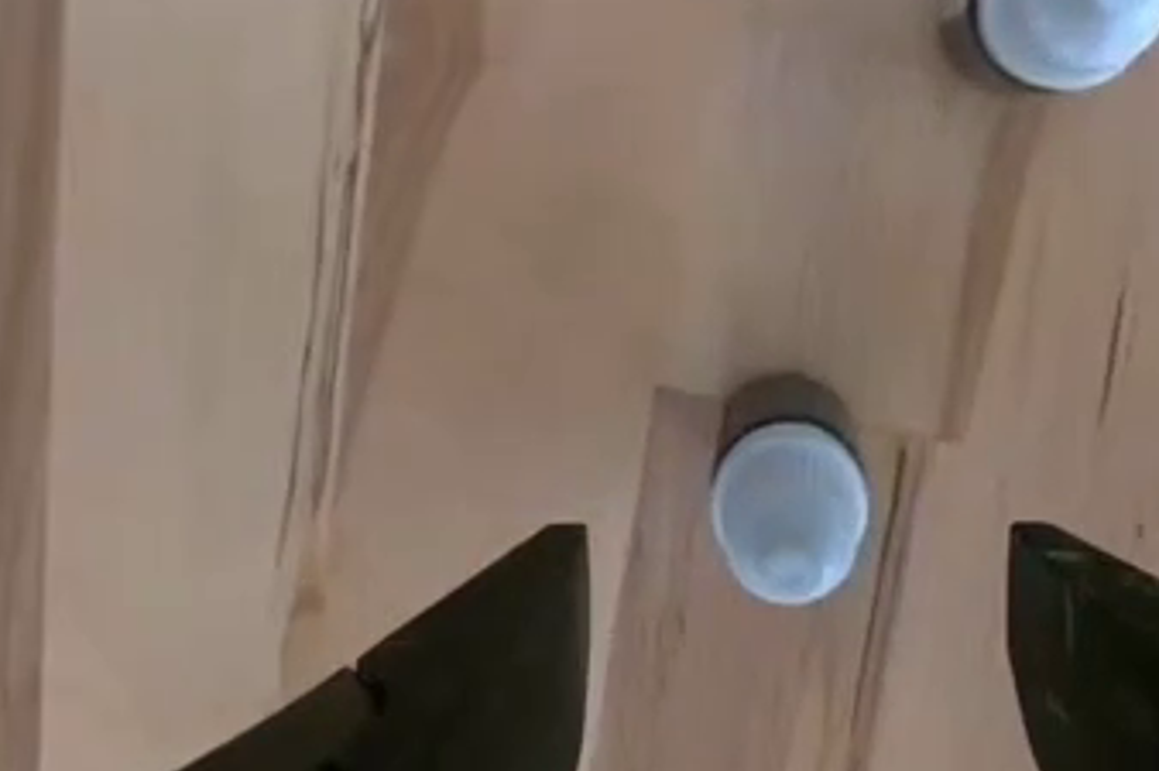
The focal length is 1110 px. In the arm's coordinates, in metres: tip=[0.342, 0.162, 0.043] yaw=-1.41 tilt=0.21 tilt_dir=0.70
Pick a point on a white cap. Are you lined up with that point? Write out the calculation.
White cap: pixel (790, 495)
Spot straight below the gripper: (814, 516)
Gap right in the picture ≈ -0.004 m
Gap up in the picture ≈ 0.003 m
Picture right, in the arm's axes = (cos(yaw), sin(yaw)) = (cos(-1.41), sin(-1.41)) = (0.160, -0.987)
Picture up, in the arm's axes = (-sin(yaw), cos(yaw)) = (0.987, 0.160)
Move = gap right * picture right + gap up * picture up = -0.004 * (0.160, -0.987) + 0.003 * (0.987, 0.160) = (0.002, 0.004) m
Goal = tip + move = (0.342, 0.162) + (0.002, 0.004) = (0.344, 0.166) m
Distance to move = sqrt(0.002^2 + 0.004^2) = 0.004 m
Lined up (within 0.02 m)? 0.004 < 0.02, so yes
